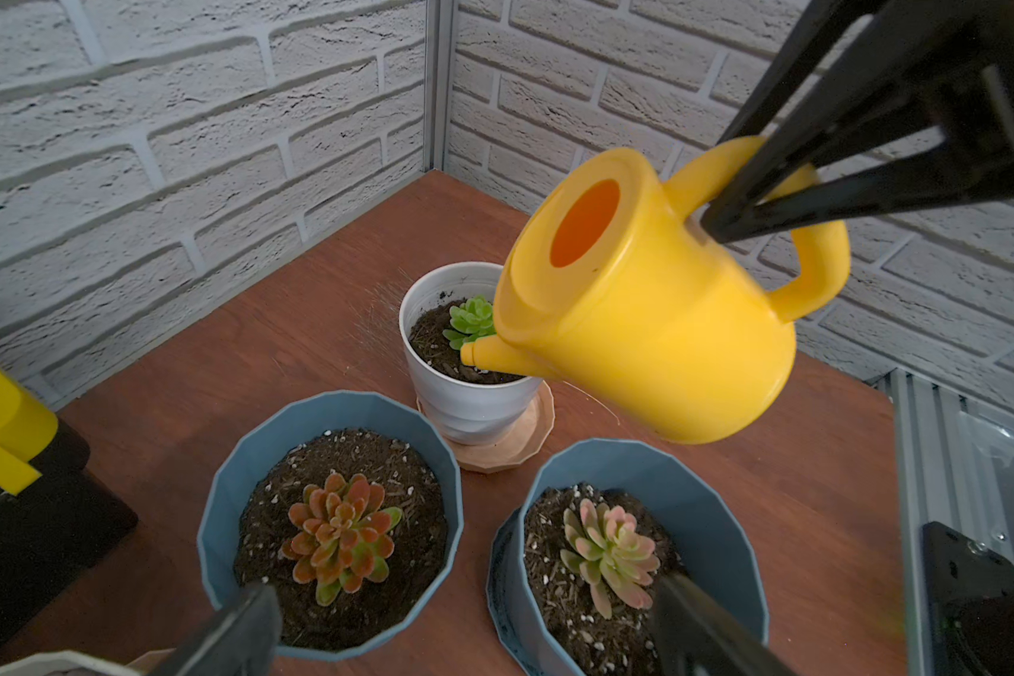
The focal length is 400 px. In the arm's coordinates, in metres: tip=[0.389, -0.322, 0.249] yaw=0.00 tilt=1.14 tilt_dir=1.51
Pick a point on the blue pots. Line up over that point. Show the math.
Blue pots: pixel (334, 418)
Where the gripper would land: (427, 668)
Offset right in the picture: about -0.079 m
Offset up in the picture: about 0.131 m
Picture right, in the arm's axes = (cos(yaw), sin(yaw)) = (cos(0.00), sin(0.00)) = (1.000, 0.000)
Picture up, in the arm's axes = (-sin(yaw), cos(yaw)) = (0.000, 1.000)
Move = offset right * picture right + offset up * picture up = -0.079 * (1.000, 0.000) + 0.131 * (0.000, 1.000) = (-0.079, 0.131) m
Goal = tip + move = (0.389, -0.322) + (-0.079, 0.131) = (0.310, -0.191) m
Length of the move = sqrt((-0.079)^2 + 0.131^2) = 0.153 m
Lined up to begin with (within 0.02 m)? 0.153 >= 0.02, so no
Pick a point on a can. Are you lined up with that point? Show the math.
Can: pixel (649, 319)
Where the gripper would land: (427, 668)
Offset right in the picture: about 0.066 m
Offset up in the picture: about 0.085 m
Picture right, in the arm's axes = (cos(yaw), sin(yaw)) = (cos(0.00), sin(0.00)) = (1.000, 0.000)
Picture up, in the arm's axes = (-sin(yaw), cos(yaw)) = (0.000, 1.000)
Move = offset right * picture right + offset up * picture up = 0.066 * (1.000, 0.000) + 0.085 * (0.000, 1.000) = (0.066, 0.085) m
Goal = tip + move = (0.389, -0.322) + (0.066, 0.085) = (0.455, -0.237) m
Length of the move = sqrt(0.066^2 + 0.085^2) = 0.108 m
Lined up (within 0.02 m)? 0.108 >= 0.02, so no
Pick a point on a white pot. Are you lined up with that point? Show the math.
White pot: pixel (462, 400)
Where the gripper would land: (427, 668)
Offset right in the picture: about 0.013 m
Offset up in the picture: about 0.152 m
Picture right, in the arm's axes = (cos(yaw), sin(yaw)) = (cos(0.00), sin(0.00)) = (1.000, 0.000)
Picture up, in the arm's axes = (-sin(yaw), cos(yaw)) = (0.000, 1.000)
Move = offset right * picture right + offset up * picture up = 0.013 * (1.000, 0.000) + 0.152 * (0.000, 1.000) = (0.013, 0.152) m
Goal = tip + move = (0.389, -0.322) + (0.013, 0.152) = (0.402, -0.170) m
Length of the move = sqrt(0.013^2 + 0.152^2) = 0.153 m
Lined up (within 0.02 m)? 0.153 >= 0.02, so no
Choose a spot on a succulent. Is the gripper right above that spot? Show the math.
Succulent: pixel (469, 318)
Where the gripper would land: (427, 668)
Offset right in the picture: about 0.017 m
Offset up in the picture: about 0.222 m
Picture right, in the arm's axes = (cos(yaw), sin(yaw)) = (cos(0.00), sin(0.00)) = (1.000, 0.000)
Picture up, in the arm's axes = (-sin(yaw), cos(yaw)) = (0.000, 1.000)
Move = offset right * picture right + offset up * picture up = 0.017 * (1.000, 0.000) + 0.222 * (0.000, 1.000) = (0.017, 0.222) m
Goal = tip + move = (0.389, -0.322) + (0.017, 0.222) = (0.406, -0.100) m
Length of the move = sqrt(0.017^2 + 0.222^2) = 0.223 m
Lined up (within 0.02 m)? 0.223 >= 0.02, so no
